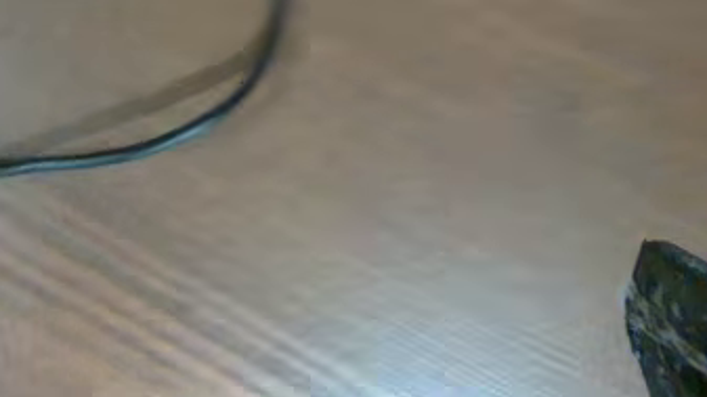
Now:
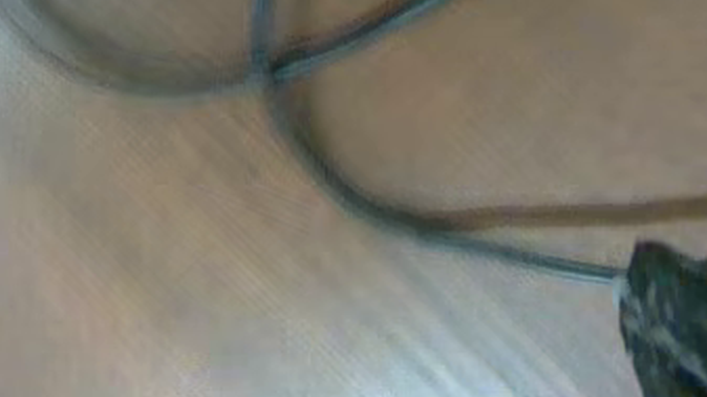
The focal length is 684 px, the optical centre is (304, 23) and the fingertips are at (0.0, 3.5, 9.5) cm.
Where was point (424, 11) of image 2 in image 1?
out of view
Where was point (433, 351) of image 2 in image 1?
[32, 265]
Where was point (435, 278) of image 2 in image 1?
[19, 202]
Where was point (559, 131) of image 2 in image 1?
[85, 51]
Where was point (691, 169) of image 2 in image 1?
[194, 47]
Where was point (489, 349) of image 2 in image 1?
[80, 249]
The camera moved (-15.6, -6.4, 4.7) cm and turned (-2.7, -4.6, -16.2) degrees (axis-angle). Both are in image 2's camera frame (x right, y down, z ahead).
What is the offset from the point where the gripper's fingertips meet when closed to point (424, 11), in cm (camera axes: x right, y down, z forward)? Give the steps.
Same point in image 1: out of view, so can't triangulate
Depth: about 24.6 cm
Right of the camera = (x - centre x) * depth / focal length = (424 - 304) * 24.6 / 684 = 4.3 cm
Down from the camera = (y - centre y) * depth / focal length = (11 - 23) * 24.6 / 684 = -0.4 cm
Offset = (right, down, depth) - fingertips = (4.3, -0.4, 24.6) - (0.0, 3.5, 9.5) = (4.3, -3.9, 15.1) cm
Between the fingers? no
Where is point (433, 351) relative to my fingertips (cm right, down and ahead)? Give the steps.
Same point in image 1: (32, 265)
Lens distortion: small
Without the rotation = (32, 265) rotated by (2.7, 4.6, 16.2) degrees = (47, 149)
Parallax in x = 47 - 433 = -386 px
Pixels from centre = 47 - 304 = -257 px
Depth = (focal length * move right - pixels from centre * move ahead) / parallax = (684 * (-15.6) - (-257) * 4.7) / (-386) = (-10670.4 - (-1207.9)) / (-386) = -9462.5 / (-386) = 24.5 cm
Right of the camera = (x - centre x) * depth / focal length = (433 - 304) * 24.5 / 684 = 4.6 cm
Down from the camera = (y - centre y) * depth / focal length = (351 - 23) * 24.5 / 684 = 11.7 cm
Offset = (right, down, depth) - fingertips = (4.6, 11.7, 24.5) - (0.0, 3.5, 9.5) = (4.6, 8.2, 15.0) cm
Between the fingers? no
